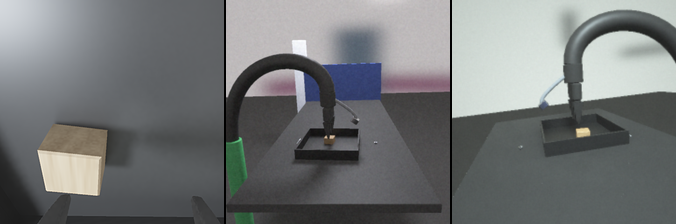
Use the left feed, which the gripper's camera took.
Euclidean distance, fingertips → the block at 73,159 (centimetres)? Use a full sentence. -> The separation between the fingertips and the block at 73,159 measures 4.5 centimetres.
